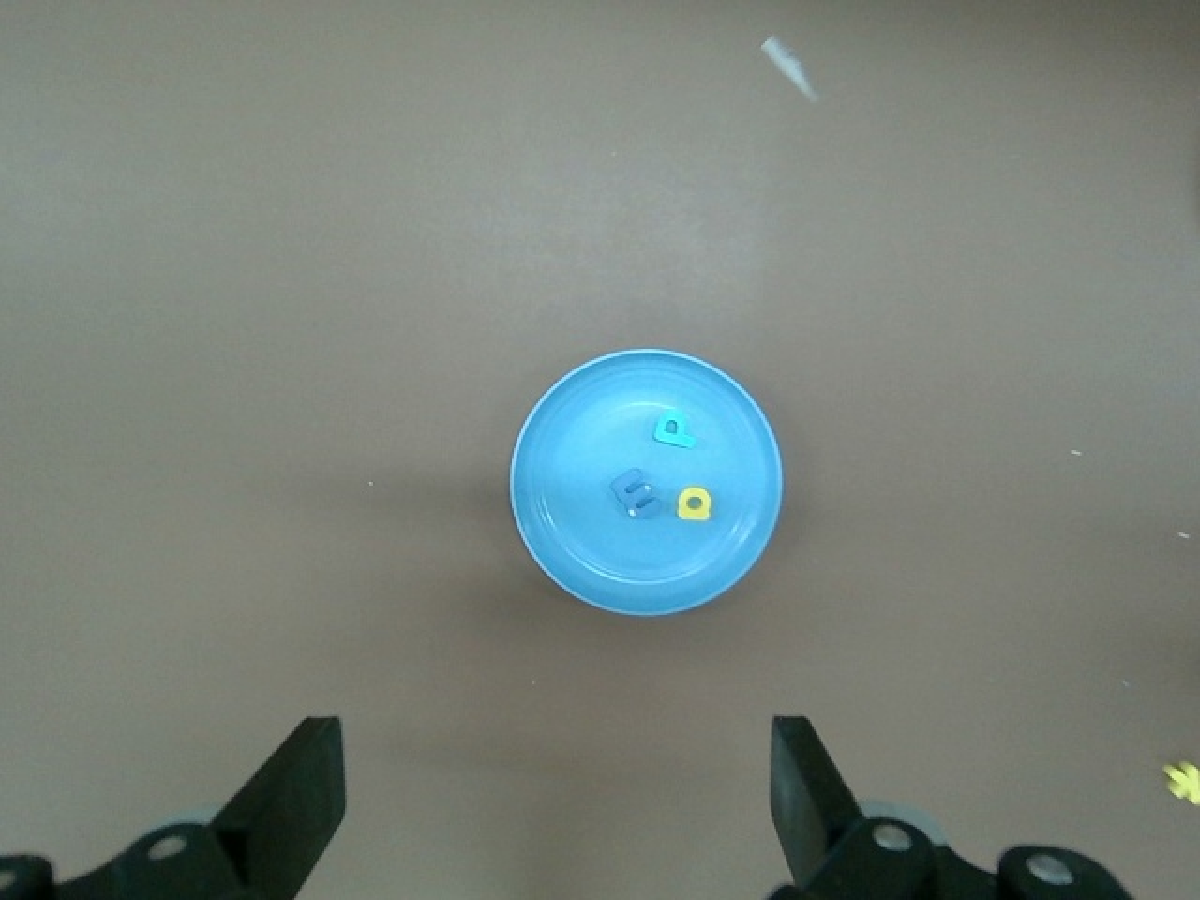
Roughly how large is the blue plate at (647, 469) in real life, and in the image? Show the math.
Actual size ≈ 19.8 cm
Edge pixels: (526, 543), (767, 422)
Size in the image = √((767 - 526)² + (543 - 422)²) = 270 px
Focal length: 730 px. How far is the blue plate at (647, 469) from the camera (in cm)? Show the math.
Distance = focal length · actual size / size in the image = 730 · 19.8 / 270 = 53.5 cm
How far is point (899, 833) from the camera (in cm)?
10.3
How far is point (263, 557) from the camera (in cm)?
56.9
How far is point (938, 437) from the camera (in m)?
0.550
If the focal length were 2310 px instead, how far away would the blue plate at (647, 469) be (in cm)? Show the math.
Distance = focal length · actual size / size in the image = 2310 · 19.8 / 270 = 169.4 cm
